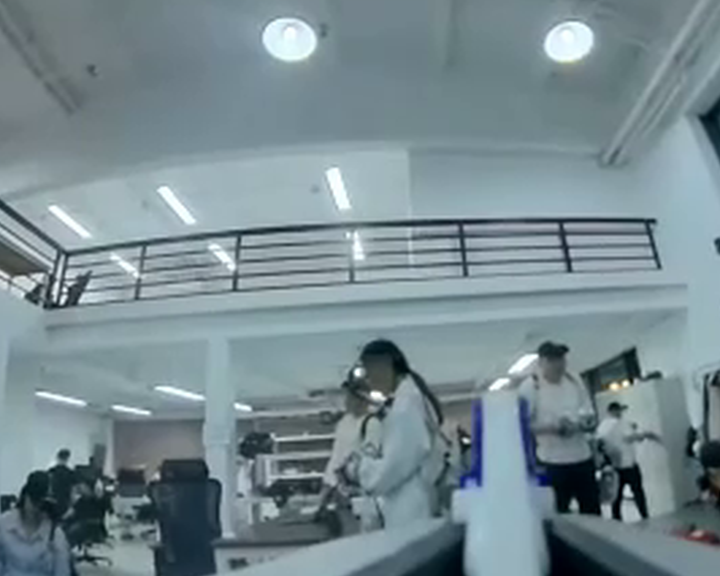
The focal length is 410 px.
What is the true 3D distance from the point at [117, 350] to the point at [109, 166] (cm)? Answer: 221 centimeters
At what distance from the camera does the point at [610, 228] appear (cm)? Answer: 397 centimeters
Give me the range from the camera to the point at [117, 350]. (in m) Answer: 3.88 meters
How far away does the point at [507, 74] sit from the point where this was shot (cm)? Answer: 434 centimeters
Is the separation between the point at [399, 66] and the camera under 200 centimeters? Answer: No
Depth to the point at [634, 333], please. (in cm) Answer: 417 centimeters
